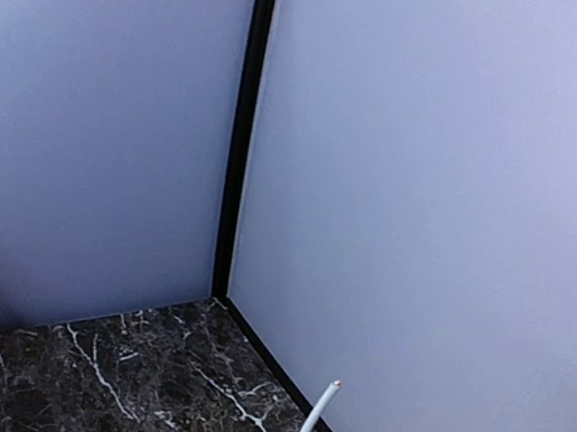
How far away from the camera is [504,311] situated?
0.451 metres

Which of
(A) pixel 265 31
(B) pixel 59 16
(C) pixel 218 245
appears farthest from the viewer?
(C) pixel 218 245

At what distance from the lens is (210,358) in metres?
0.829

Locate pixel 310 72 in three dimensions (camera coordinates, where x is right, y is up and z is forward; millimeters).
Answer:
(37, 241, 721)

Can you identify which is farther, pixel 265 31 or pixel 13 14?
pixel 265 31

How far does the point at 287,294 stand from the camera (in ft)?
2.713

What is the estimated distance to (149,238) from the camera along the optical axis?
909mm

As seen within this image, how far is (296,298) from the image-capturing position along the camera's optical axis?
0.807m

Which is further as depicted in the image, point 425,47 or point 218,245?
point 218,245

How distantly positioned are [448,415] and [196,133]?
0.676 metres

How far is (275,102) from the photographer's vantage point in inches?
32.19

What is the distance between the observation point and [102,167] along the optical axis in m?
0.786

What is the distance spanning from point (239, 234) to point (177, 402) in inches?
15.72

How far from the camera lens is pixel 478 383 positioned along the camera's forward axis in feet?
1.577

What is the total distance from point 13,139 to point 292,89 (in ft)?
1.643

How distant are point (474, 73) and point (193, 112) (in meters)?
0.551

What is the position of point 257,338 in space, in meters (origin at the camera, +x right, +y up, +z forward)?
(-0.066, -0.260, 0.919)

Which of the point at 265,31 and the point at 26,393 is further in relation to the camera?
the point at 265,31

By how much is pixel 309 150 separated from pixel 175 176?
0.300 m

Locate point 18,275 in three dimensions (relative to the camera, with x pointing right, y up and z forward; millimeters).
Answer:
(-536, -113, 770)

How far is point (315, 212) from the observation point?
736 mm

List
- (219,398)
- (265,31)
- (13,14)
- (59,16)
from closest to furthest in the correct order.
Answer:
1. (13,14)
2. (59,16)
3. (219,398)
4. (265,31)

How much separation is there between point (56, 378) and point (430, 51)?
0.787 metres
